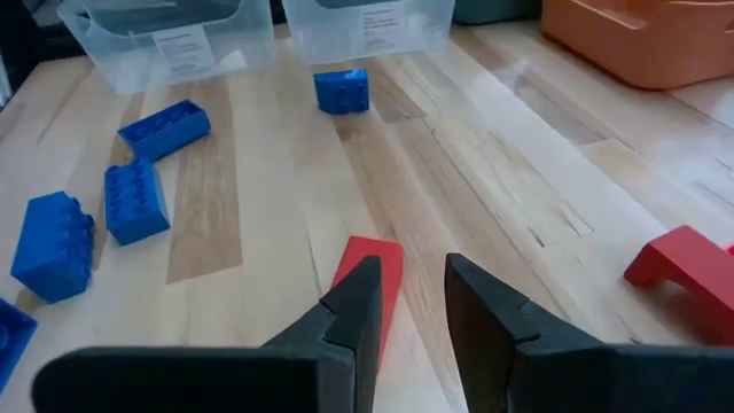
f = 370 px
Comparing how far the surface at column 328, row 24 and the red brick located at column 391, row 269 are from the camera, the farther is the surface at column 328, row 24.
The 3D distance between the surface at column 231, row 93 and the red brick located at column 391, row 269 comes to 11.4 inches.
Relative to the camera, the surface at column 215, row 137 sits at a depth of 13.0 inches.
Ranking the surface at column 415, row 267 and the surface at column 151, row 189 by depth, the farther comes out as the surface at column 151, row 189.
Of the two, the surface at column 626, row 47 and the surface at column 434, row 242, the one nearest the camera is the surface at column 434, row 242.
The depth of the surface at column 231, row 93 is 15.1 inches.
